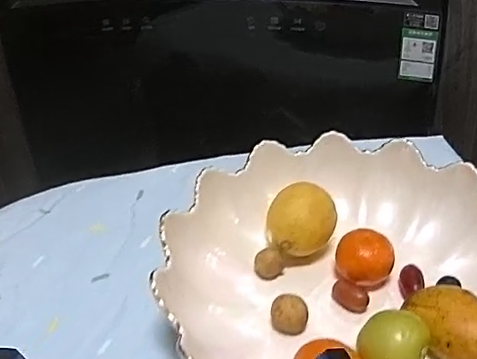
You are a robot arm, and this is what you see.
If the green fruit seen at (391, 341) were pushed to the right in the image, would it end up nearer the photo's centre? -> no
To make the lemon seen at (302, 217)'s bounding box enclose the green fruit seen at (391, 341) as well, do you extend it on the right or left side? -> right
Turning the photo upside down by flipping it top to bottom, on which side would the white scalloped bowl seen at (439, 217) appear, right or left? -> right
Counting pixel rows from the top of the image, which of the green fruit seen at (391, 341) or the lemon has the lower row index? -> the lemon
